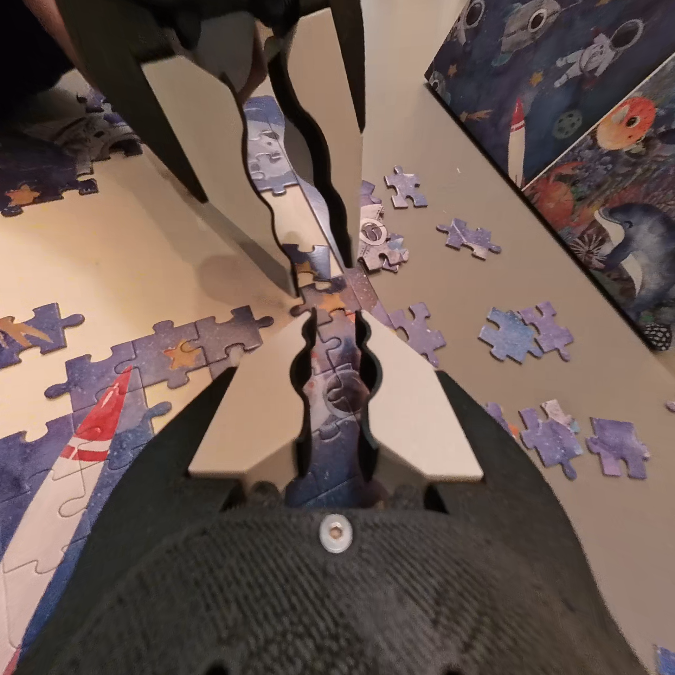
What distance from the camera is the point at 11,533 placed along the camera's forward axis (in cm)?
11.9

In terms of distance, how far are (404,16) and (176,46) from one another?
0.353 m

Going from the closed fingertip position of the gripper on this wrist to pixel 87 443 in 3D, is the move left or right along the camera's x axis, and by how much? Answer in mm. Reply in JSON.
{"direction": "left", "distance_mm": 118}

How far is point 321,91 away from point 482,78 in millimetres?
208

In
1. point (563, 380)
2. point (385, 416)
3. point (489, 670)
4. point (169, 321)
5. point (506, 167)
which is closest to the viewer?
point (489, 670)

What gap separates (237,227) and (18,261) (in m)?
0.141

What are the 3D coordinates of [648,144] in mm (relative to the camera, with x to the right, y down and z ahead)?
(195, -121, 177)

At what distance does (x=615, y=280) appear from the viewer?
0.661 ft

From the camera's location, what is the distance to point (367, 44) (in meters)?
0.283

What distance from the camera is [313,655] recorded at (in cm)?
3.8

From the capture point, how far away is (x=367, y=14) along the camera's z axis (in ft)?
0.991

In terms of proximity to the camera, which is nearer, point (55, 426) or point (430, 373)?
point (430, 373)

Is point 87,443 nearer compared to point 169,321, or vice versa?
point 87,443

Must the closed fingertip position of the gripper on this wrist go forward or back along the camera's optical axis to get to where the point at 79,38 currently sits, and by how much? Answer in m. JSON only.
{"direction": "back", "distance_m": 0.072}

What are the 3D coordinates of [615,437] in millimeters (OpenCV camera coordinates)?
(166, 60, 169)

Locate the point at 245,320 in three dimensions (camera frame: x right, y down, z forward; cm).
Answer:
(-5.4, -1.0, 16.6)

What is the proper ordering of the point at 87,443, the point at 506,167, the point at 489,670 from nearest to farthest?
the point at 489,670 → the point at 87,443 → the point at 506,167

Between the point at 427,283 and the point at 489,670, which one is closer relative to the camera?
the point at 489,670

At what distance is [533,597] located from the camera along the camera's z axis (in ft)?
0.141

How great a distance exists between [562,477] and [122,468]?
22.8 cm

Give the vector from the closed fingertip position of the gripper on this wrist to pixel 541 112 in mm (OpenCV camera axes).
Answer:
(152, -154, 59)

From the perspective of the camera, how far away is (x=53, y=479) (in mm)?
127

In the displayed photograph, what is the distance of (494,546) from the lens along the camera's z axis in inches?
1.90

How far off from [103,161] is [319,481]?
0.808ft

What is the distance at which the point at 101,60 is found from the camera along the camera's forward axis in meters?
0.085

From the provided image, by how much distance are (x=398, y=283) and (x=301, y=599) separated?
17.3 cm

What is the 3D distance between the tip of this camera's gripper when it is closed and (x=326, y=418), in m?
0.058
